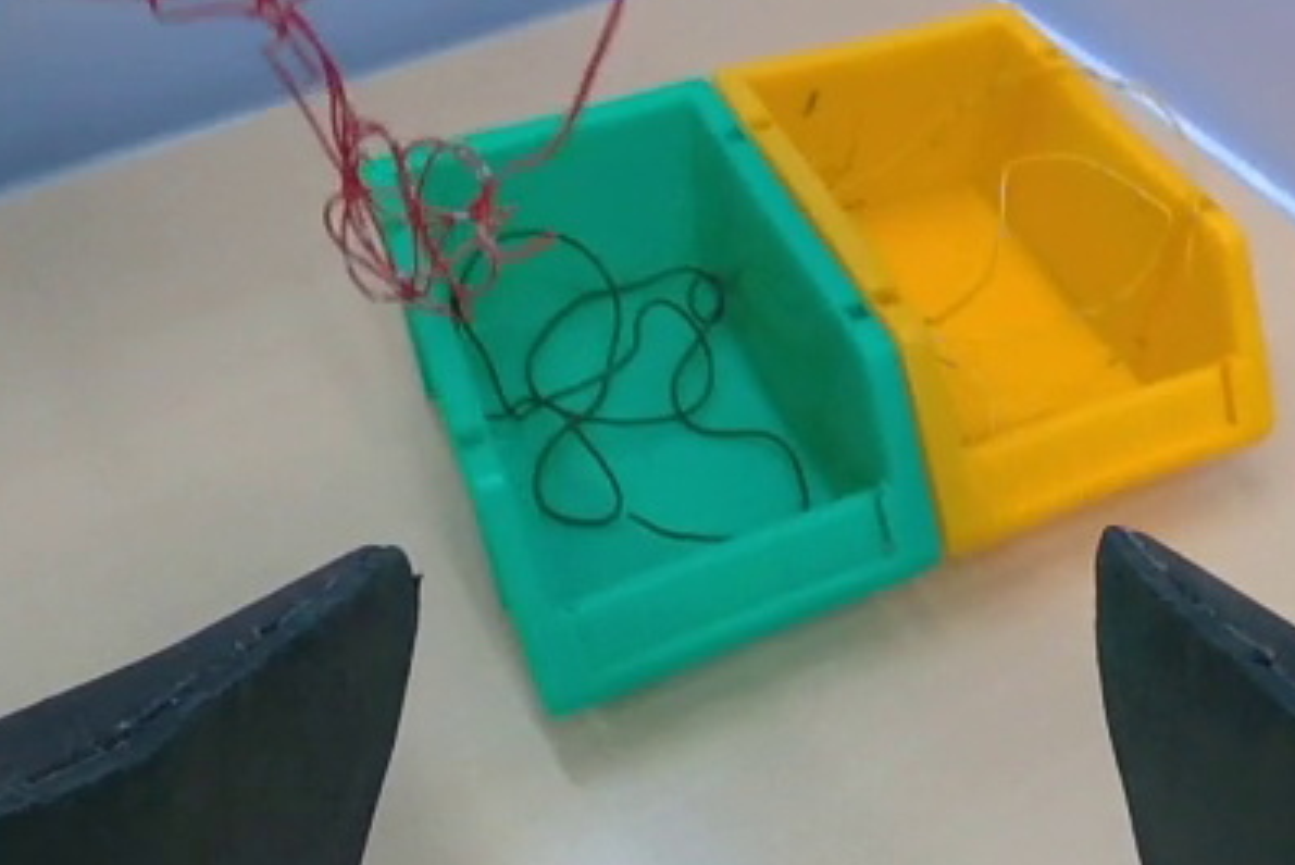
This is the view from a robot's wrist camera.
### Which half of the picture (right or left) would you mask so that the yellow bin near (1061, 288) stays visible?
left

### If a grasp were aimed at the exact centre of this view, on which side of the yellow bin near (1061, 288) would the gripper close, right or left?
left

